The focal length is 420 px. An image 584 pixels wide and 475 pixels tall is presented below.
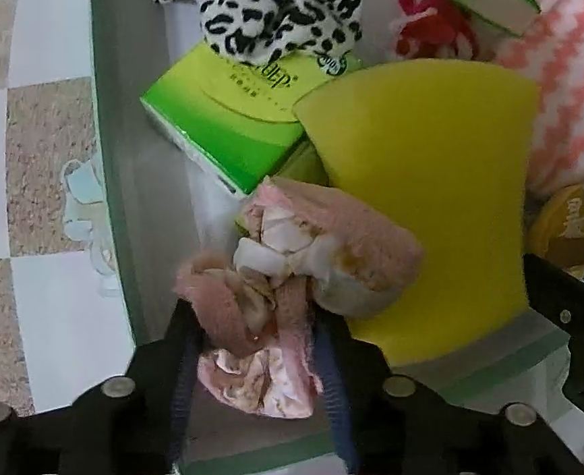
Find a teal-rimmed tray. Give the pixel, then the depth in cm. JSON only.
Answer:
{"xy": [111, 146], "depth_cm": 11.9}

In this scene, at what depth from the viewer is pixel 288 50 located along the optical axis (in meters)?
0.109

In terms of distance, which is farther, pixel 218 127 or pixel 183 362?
pixel 218 127

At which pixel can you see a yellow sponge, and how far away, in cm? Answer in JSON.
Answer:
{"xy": [425, 186], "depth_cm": 10.9}

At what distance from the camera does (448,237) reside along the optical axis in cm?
11.6

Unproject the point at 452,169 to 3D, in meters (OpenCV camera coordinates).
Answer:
(0.045, -0.018, 0.110)

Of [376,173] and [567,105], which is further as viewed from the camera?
[567,105]

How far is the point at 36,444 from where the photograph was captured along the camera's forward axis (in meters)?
0.062

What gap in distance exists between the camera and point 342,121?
103mm

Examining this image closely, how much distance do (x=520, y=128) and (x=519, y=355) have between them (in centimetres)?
10.5

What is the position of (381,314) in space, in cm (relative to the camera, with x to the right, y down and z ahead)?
(2.6, 2.3, 11.9)

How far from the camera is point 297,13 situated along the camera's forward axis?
4.06 inches

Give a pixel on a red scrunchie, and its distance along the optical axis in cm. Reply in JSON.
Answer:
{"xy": [431, 17], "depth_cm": 14.2}

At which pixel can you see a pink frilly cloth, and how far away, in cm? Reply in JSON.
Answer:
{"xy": [303, 240], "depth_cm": 9.9}

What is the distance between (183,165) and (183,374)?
0.264ft

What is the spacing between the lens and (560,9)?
0.154 meters

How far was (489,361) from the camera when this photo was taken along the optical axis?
16.7 centimetres

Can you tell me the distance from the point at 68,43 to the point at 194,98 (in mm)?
68

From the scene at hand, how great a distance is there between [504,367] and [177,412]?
0.142m

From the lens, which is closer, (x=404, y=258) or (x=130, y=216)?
(x=404, y=258)

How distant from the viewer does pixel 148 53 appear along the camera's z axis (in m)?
0.137
